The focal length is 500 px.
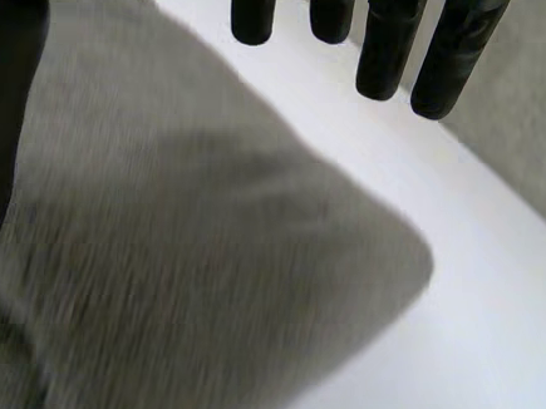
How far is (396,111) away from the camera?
0.560 metres

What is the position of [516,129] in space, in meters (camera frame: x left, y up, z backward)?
(-0.268, 0.082, -0.570)

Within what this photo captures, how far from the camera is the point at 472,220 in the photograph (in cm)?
45.8

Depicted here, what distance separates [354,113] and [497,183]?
0.655 ft

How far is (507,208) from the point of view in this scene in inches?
20.95

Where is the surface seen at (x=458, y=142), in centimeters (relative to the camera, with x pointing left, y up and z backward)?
(-21.7, 7.3, -60.2)

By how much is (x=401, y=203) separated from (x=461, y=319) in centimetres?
10.3

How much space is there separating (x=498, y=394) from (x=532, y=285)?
0.149 m

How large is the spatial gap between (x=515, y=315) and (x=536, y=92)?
28.5cm

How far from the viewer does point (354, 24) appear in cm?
67.0

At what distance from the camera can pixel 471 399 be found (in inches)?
11.74

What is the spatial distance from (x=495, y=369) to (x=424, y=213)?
0.133 meters

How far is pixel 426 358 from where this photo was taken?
0.299 meters

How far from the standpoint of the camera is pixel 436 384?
29.0 centimetres

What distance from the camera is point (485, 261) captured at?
1.355ft

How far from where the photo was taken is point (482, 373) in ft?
1.039

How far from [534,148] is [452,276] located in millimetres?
271

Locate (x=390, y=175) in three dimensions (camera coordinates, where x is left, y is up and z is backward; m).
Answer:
(-0.100, 0.025, -0.432)
